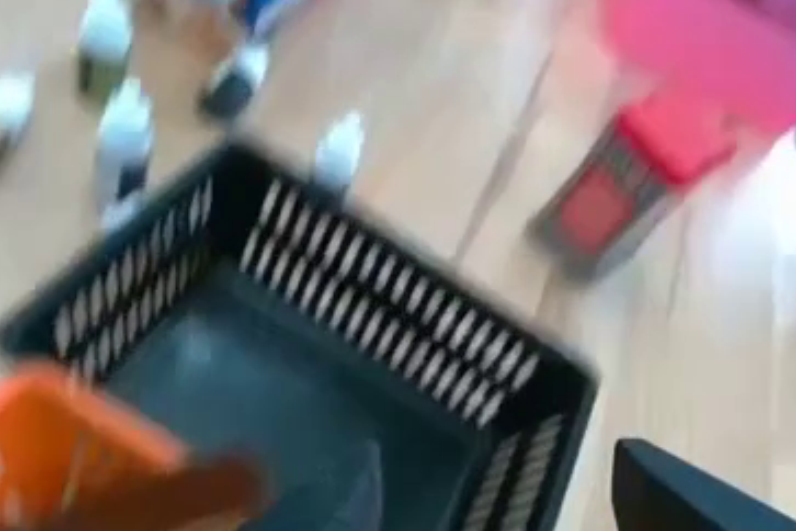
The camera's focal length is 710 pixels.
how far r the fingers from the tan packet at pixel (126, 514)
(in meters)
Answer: 0.100 meters
